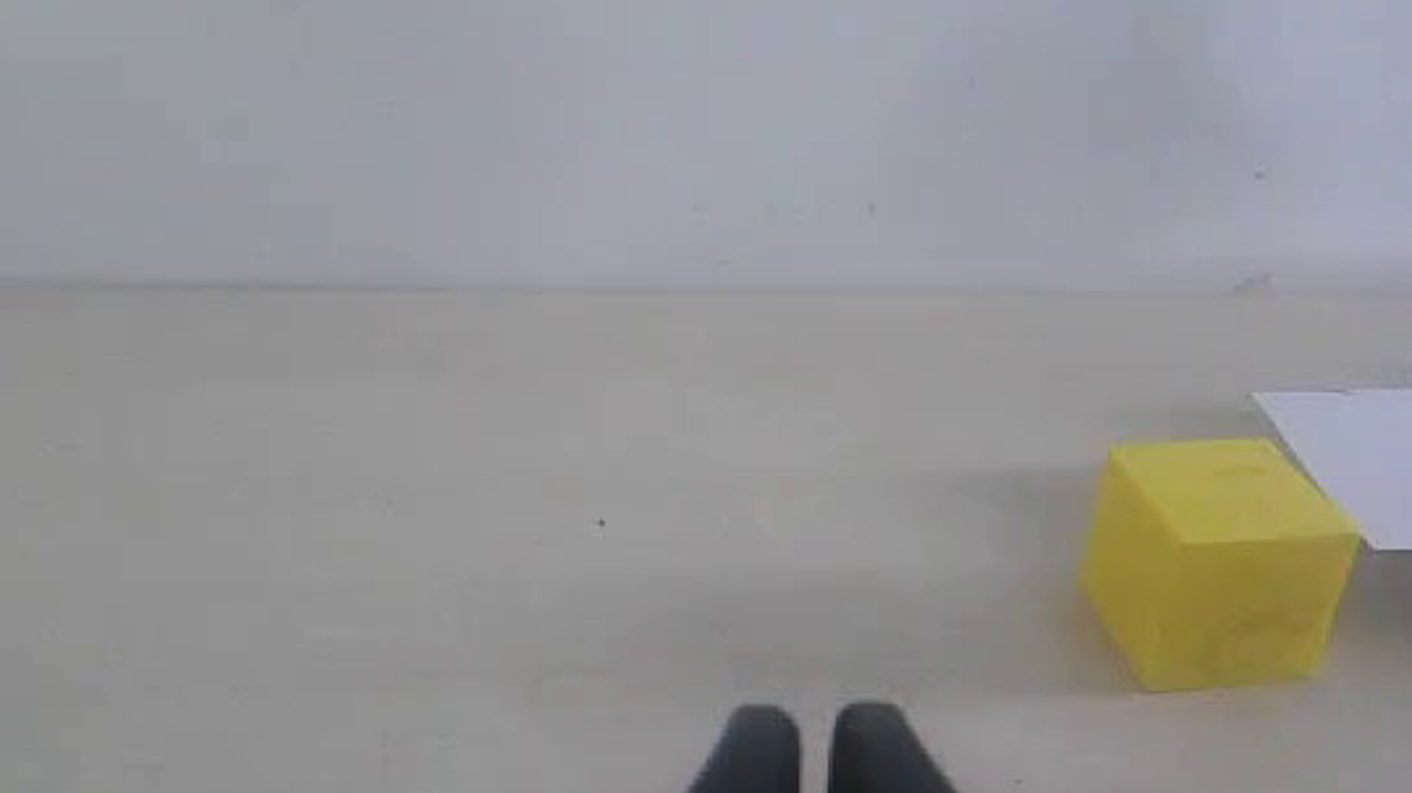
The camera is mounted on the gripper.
1. How wide is the yellow cube where the fingers would close on it? Reply in plain English.
That'd be about 8.9 centimeters.
